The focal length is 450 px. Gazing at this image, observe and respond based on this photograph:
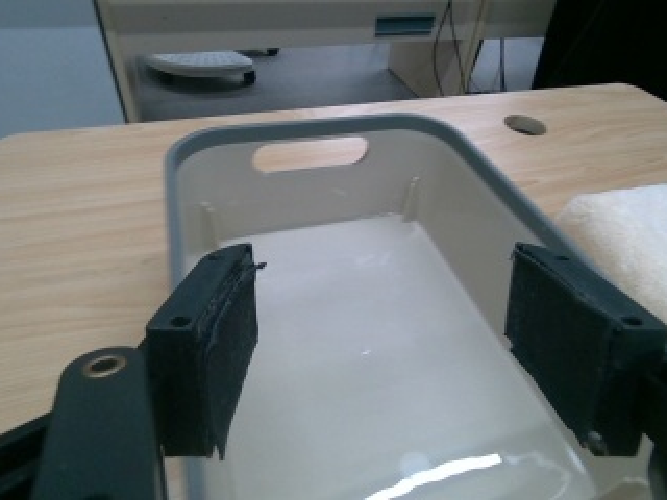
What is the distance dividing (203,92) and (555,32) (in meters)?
1.263

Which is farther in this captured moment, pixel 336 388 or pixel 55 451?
pixel 336 388

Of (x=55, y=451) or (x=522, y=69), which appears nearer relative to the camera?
(x=55, y=451)

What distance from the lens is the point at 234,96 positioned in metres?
1.765

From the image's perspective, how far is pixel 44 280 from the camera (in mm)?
300

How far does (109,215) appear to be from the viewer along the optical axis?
35.3cm

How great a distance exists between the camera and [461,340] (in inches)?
11.30

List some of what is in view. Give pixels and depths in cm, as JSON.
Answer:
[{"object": "bin", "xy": [415, 140], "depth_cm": 32.8}]

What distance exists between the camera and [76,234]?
13.16 inches

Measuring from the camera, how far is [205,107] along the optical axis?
169.4 centimetres

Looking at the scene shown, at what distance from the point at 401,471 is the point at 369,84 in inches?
75.61

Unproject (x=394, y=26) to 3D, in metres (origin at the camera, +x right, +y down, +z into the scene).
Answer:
(0.199, -0.726, 1.454)

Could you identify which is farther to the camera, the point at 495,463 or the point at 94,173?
the point at 94,173

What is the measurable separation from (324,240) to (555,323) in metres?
0.265

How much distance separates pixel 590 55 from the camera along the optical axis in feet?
4.362

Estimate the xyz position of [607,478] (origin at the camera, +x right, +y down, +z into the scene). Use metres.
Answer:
(0.135, 0.112, 0.220)

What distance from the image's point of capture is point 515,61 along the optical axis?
5.782ft

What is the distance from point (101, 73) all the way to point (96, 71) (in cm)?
1.1
